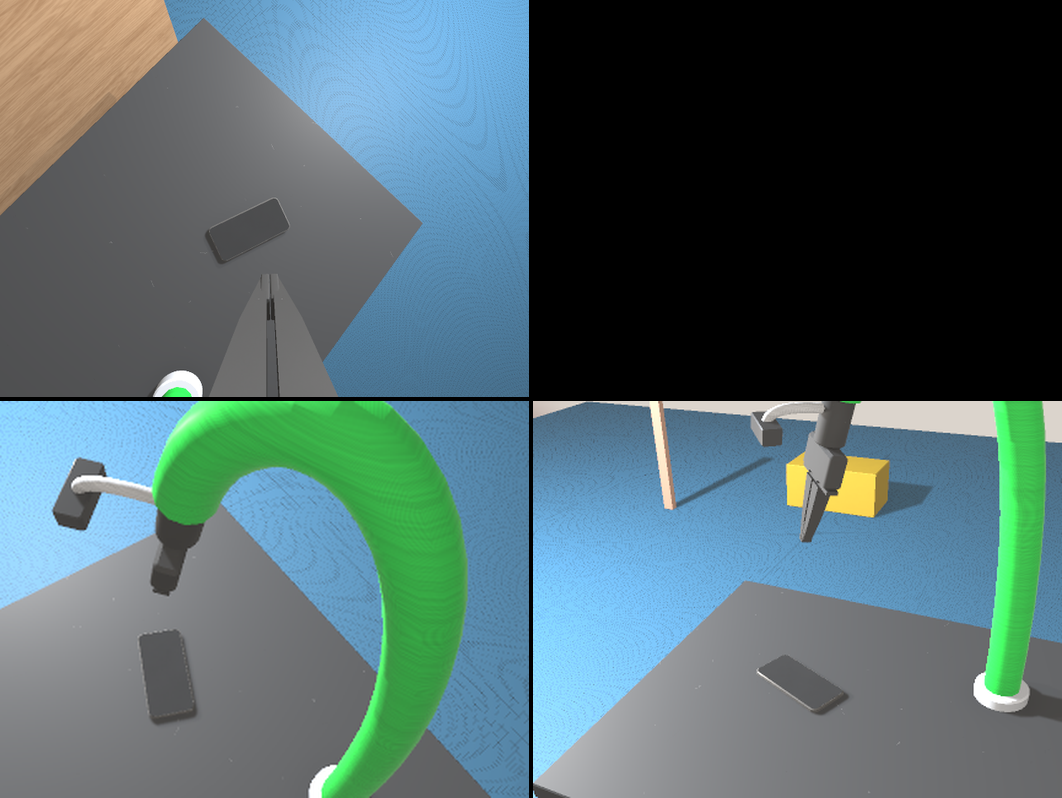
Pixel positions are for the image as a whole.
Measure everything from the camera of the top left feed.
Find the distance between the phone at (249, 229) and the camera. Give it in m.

0.442 metres

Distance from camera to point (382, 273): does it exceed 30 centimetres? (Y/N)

Y

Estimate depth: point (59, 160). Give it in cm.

40.4 centimetres

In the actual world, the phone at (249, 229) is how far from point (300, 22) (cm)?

139.2 centimetres

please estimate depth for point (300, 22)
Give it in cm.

126.2 centimetres

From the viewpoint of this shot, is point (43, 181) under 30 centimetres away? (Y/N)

N

